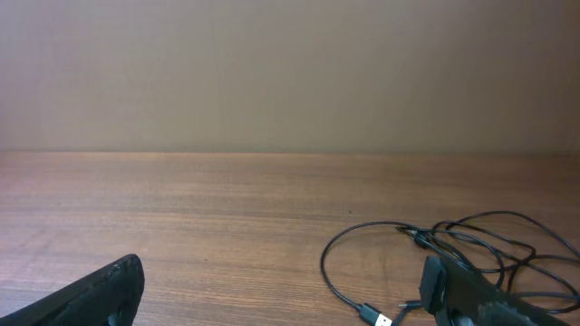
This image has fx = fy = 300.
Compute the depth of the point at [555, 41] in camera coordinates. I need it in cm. 50.4 cm
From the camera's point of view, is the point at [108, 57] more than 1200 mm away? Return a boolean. false
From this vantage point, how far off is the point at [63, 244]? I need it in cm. 39.5 cm
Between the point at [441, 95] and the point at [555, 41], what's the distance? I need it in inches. 7.6 in
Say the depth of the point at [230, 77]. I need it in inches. 23.5 in
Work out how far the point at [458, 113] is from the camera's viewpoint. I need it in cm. 57.6 cm
